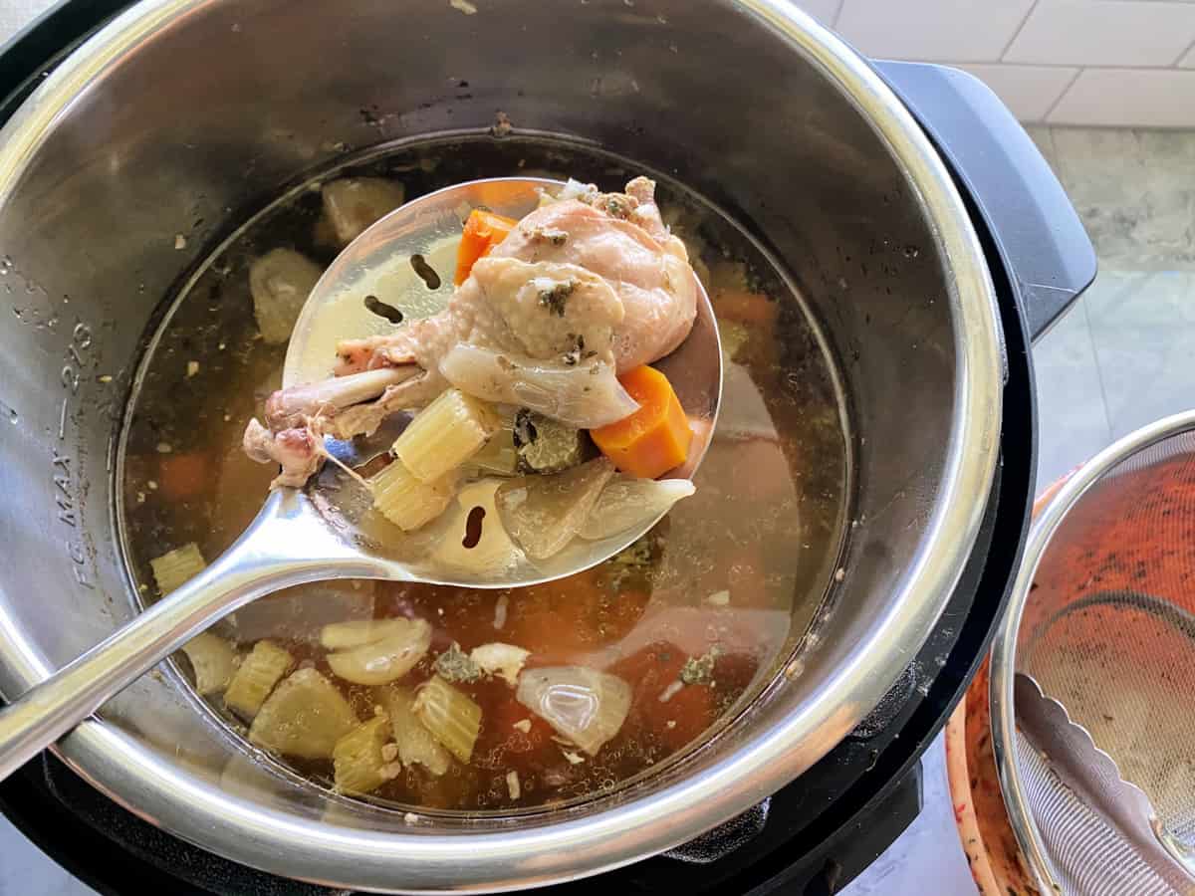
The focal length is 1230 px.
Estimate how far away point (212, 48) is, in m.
0.335
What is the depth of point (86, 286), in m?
0.342
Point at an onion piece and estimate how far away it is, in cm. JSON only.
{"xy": [540, 386], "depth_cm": 30.8}
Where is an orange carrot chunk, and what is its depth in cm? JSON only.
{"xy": [646, 428], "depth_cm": 32.2}
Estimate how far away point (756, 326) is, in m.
0.381
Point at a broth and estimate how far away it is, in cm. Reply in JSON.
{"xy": [587, 616], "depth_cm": 34.6}
